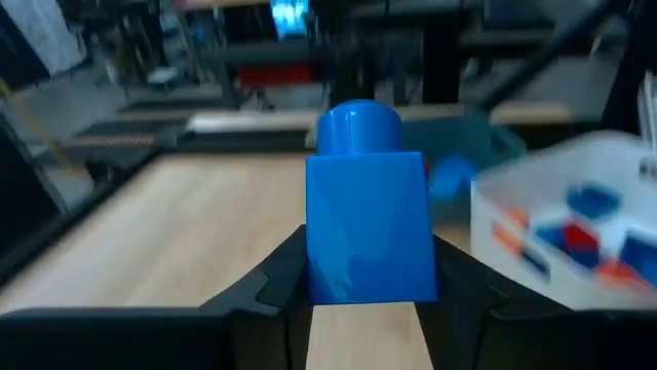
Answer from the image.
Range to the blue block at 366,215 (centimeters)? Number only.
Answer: 8.5
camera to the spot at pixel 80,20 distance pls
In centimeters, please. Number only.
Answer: 369.0
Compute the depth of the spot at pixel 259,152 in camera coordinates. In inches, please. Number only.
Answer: 22.6
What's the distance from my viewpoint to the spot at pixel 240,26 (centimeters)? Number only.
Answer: 234.7
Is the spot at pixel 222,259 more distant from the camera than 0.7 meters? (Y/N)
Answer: N
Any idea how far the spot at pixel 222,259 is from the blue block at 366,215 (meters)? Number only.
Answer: 0.323
